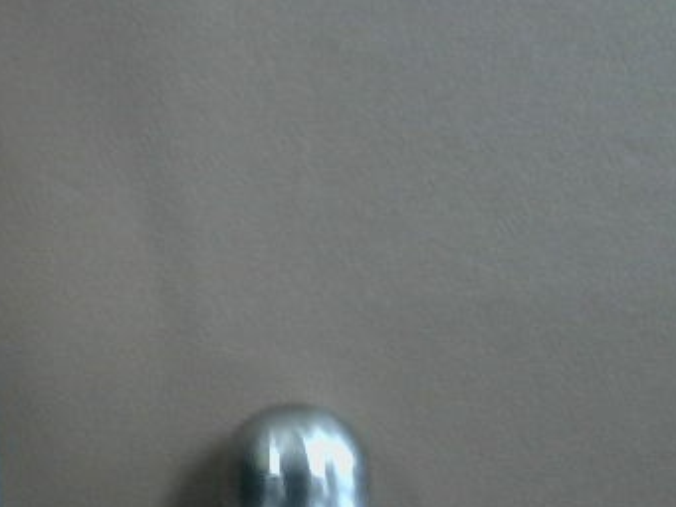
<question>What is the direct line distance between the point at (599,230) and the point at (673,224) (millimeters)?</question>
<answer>Around 13 millimeters</answer>
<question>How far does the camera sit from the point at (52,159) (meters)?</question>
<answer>Around 0.155 meters</answer>
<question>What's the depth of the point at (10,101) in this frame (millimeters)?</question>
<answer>Around 154 millimeters</answer>
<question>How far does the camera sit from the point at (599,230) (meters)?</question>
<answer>Around 0.166 meters</answer>
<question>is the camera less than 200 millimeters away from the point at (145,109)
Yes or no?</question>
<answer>Yes</answer>
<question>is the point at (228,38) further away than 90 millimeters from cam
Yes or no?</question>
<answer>Yes</answer>
